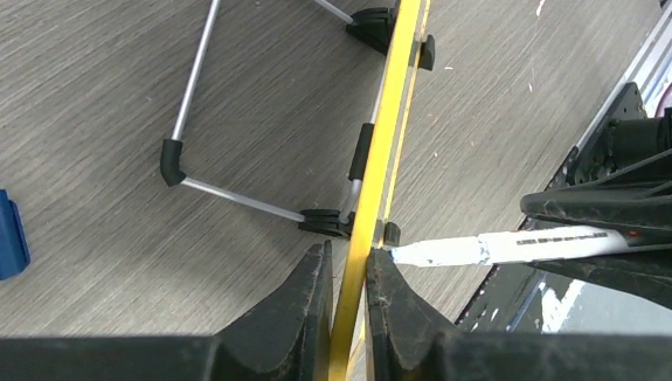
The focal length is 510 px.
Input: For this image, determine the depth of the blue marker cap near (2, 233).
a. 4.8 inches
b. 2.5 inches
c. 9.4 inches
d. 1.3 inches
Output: c
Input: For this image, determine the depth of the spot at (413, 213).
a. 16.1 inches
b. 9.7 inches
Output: a
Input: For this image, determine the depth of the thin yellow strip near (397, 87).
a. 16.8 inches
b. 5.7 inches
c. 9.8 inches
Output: b
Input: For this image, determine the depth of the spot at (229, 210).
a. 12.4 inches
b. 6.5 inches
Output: a
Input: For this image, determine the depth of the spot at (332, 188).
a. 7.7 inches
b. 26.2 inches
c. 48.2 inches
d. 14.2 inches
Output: d
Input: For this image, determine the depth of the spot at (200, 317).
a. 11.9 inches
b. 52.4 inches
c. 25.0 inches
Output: a
